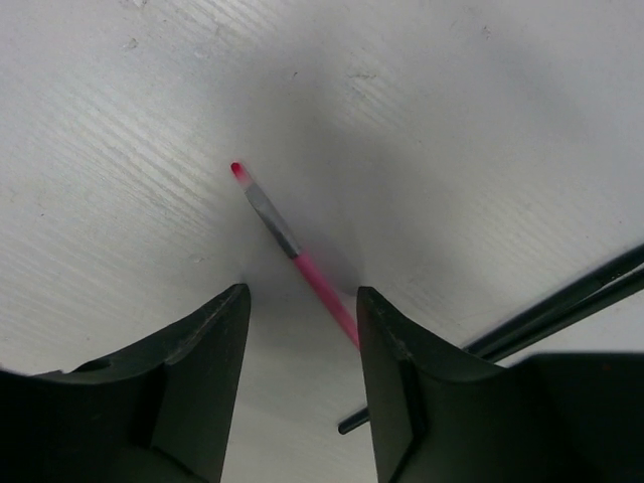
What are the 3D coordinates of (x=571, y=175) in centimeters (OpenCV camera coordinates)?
(9.0, -2.6, 13.9)

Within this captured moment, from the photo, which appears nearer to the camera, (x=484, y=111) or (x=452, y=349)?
(x=452, y=349)

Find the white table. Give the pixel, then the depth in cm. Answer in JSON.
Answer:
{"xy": [453, 121], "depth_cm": 12.8}

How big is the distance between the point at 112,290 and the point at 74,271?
0.014 metres

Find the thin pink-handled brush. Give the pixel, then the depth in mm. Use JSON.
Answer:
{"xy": [292, 247], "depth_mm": 142}

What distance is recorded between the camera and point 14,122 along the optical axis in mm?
120

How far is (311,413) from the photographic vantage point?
0.581 feet

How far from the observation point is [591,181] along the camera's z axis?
0.140 metres

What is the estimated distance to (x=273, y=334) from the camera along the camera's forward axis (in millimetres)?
158

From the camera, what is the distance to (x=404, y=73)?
0.398ft

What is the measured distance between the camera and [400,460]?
0.073 metres

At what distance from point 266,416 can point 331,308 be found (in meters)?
0.063

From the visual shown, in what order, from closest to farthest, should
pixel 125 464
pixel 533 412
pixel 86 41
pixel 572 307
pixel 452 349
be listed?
pixel 533 412 → pixel 125 464 → pixel 452 349 → pixel 86 41 → pixel 572 307

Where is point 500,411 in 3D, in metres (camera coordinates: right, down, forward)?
(0.019, 0.017, 0.040)

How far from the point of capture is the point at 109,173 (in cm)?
12.8

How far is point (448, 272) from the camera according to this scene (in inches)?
5.96

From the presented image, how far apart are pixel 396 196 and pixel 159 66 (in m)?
0.086

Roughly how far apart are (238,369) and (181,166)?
70 mm

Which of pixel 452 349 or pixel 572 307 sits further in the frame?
pixel 572 307
